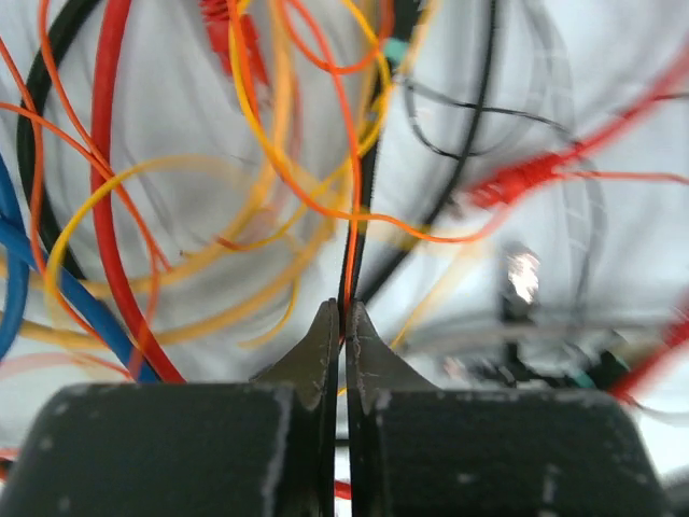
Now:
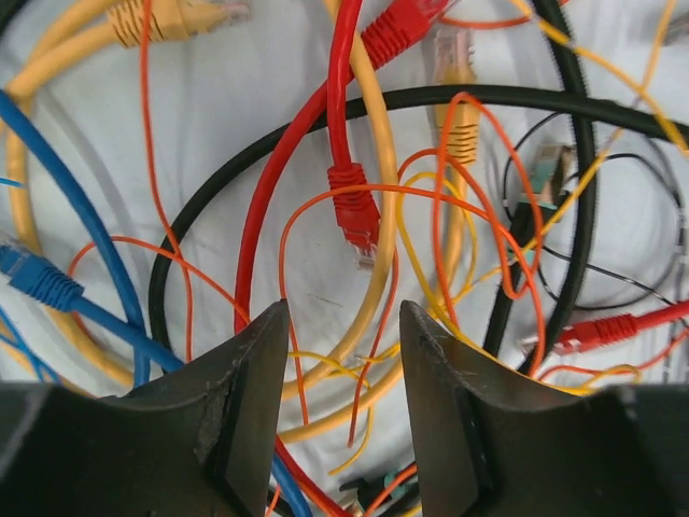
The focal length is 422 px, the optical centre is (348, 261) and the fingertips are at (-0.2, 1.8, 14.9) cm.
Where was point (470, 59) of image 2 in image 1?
out of view
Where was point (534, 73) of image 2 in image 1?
out of view
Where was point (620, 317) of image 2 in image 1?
[538, 155]
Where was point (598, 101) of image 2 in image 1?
out of view
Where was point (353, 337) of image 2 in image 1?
[257, 198]
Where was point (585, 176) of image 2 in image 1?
out of view
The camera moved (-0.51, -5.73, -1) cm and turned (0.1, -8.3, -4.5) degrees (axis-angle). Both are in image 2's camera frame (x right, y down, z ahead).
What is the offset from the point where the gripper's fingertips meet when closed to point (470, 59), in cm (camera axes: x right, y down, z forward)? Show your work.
Match in image 1: out of view, so can't triangulate
Depth: about 14.2 cm
Right of the camera = (x - centre x) * depth / focal length = (470 - 348) * 14.2 / 422 = 4.1 cm
Down from the camera = (y - centre y) * depth / focal length = (59 - 261) * 14.2 / 422 = -6.8 cm
Offset = (right, down, depth) - fingertips = (4.1, -6.8, 14.2) - (-0.2, 1.8, 14.9) = (4.3, -8.6, -0.7) cm
Is that point where the fingertips would close? no
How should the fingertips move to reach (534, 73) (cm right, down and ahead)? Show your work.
Match in image 1: out of view, so can't triangulate
Depth: about 14.3 cm
Right of the camera = (x - centre x) * depth / focal length = (534 - 348) * 14.3 / 422 = 6.3 cm
Down from the camera = (y - centre y) * depth / focal length = (73 - 261) * 14.3 / 422 = -6.4 cm
Offset = (right, down, depth) - fingertips = (6.3, -6.4, 14.3) - (-0.2, 1.8, 14.9) = (6.5, -8.2, -0.6) cm
Is that point where the fingertips would close? no
